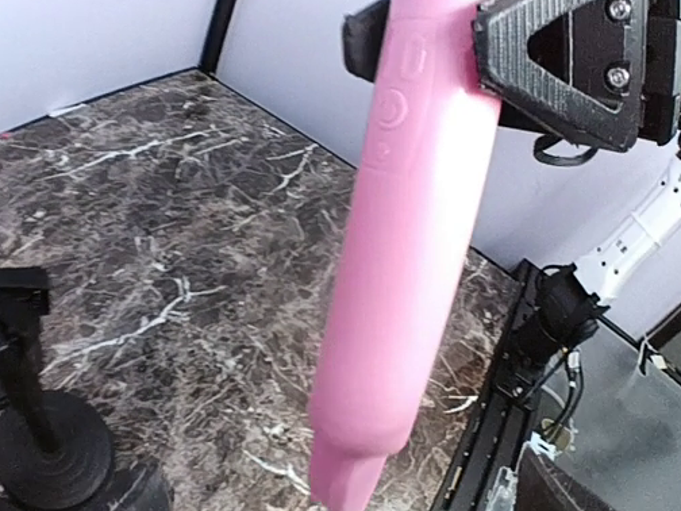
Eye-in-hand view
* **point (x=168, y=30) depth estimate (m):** 0.720
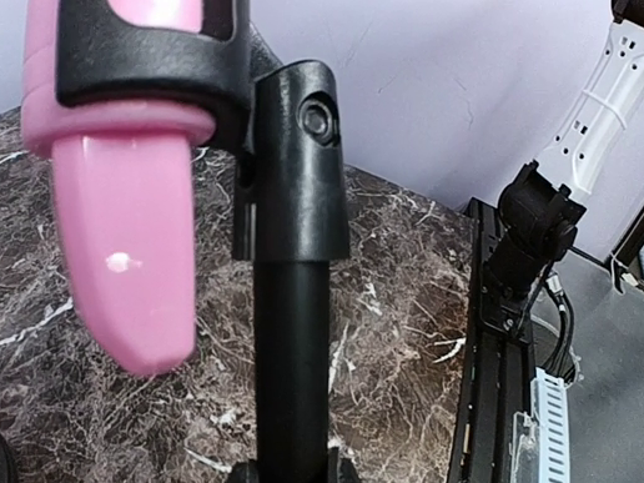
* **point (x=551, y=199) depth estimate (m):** 0.390
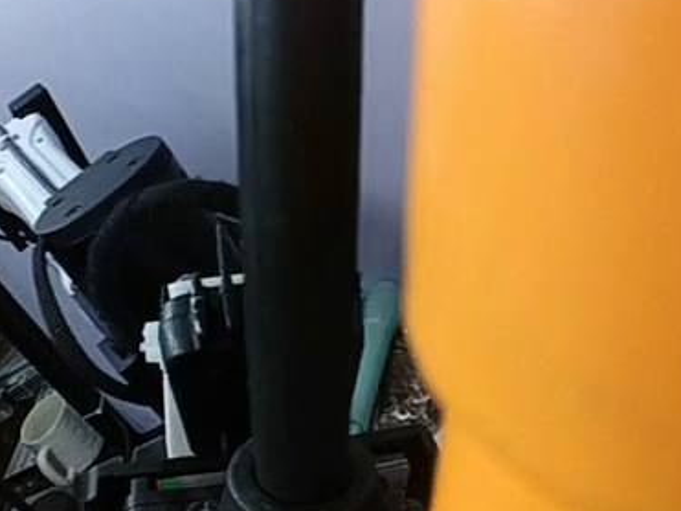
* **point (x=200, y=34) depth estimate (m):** 0.593
